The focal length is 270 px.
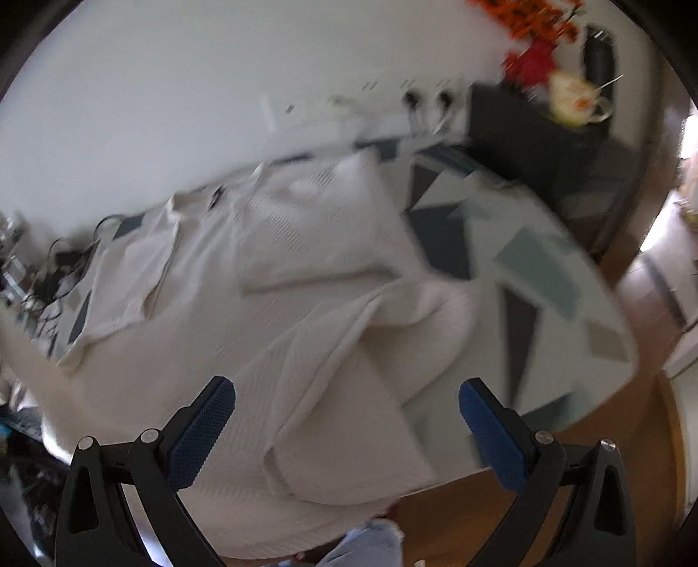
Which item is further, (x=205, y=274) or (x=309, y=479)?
(x=205, y=274)

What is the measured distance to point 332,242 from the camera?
31.2cm

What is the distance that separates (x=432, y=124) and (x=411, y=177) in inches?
9.49

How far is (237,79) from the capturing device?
355mm

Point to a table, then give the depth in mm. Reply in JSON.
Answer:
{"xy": [545, 271], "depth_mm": 252}

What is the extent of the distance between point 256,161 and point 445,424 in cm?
58.7

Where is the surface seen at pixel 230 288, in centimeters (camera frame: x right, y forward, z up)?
(-13.6, 29.5, 1.1)

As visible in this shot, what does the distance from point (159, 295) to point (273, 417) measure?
267mm

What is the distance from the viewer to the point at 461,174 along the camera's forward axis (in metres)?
0.38

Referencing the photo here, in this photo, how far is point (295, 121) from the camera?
0.46 meters

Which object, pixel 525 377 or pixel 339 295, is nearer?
pixel 525 377

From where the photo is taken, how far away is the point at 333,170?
0.41 meters

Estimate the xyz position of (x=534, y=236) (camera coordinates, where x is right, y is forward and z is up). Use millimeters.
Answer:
(245, 285, 81)

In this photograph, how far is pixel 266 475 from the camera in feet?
0.52

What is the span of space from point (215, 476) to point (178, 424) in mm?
160

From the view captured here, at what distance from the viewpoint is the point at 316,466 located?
0.506ft

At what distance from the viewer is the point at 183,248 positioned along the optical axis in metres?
0.36

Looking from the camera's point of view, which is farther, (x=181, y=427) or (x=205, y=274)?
(x=205, y=274)

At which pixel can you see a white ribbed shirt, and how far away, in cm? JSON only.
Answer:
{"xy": [271, 305], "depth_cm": 27.5}
